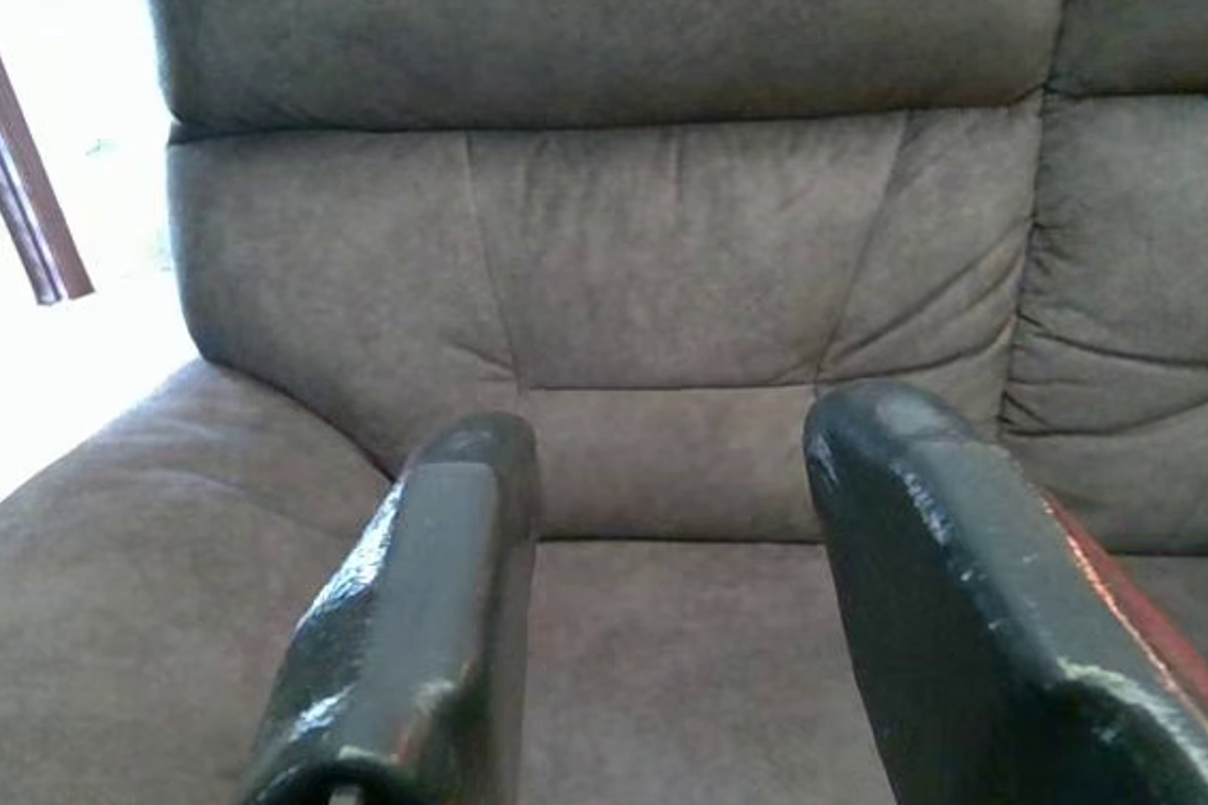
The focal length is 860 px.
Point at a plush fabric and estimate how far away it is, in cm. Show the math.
Pixel: (276, 48)
Edges: (163, 51), (1048, 51)
Size in pixels = 1048 − 163 = 885 px
Physical size ≈ 62.9 cm
Depth = focal length × physical size ÷ size in pixels = 860 × 62.9 ÷ 885 = 61.1 cm
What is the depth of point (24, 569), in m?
0.49
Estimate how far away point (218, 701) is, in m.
0.47
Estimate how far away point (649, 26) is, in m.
0.57
